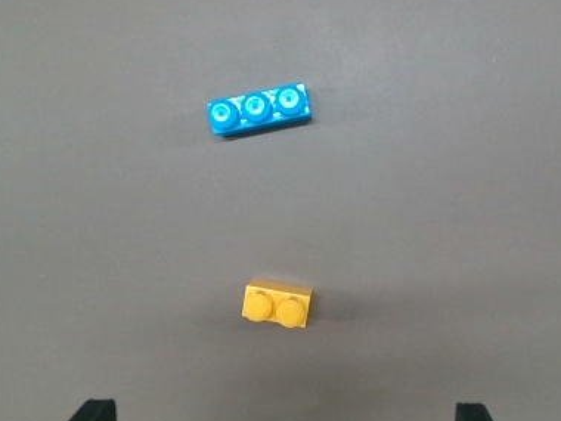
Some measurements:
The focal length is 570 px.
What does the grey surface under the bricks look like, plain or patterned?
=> It is a plain, mostly even grey with no printed pattern.
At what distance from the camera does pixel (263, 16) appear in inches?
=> 22.4 inches
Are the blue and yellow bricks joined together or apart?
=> Apart
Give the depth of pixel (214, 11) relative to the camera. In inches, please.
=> 22.6 inches
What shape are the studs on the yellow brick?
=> Round
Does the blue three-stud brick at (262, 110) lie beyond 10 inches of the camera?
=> yes
